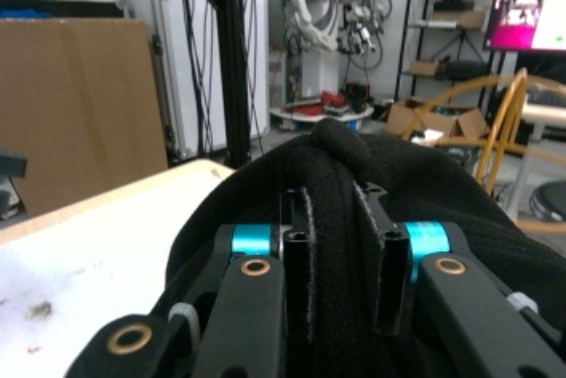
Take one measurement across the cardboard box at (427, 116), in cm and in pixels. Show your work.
Physical span ≈ 67.0 cm
Opposite edges: (389, 116), (483, 118)
Span in pixels = √((483 − 389)² + (118 − 116)²) = 94 px
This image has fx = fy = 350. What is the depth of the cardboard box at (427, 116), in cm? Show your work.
Distance from the camera = focal length × physical span / span in pixels = 350 × 67.0 / 94 = 249.5 cm
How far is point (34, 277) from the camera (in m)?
0.428
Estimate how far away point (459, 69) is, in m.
2.676
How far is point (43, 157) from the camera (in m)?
1.610
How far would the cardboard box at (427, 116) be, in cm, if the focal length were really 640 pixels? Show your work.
Distance from the camera = focal length × physical span / span in pixels = 640 × 67.0 / 94 = 456.2 cm
